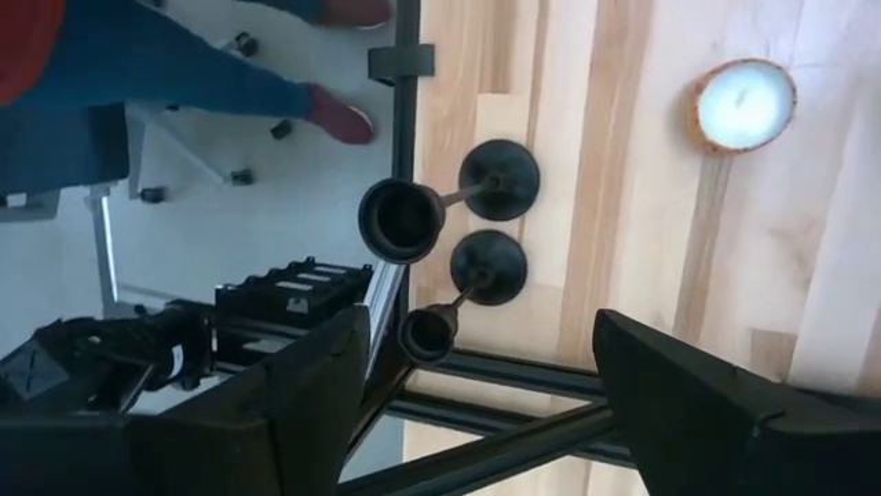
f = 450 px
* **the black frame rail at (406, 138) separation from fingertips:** 31.3 cm
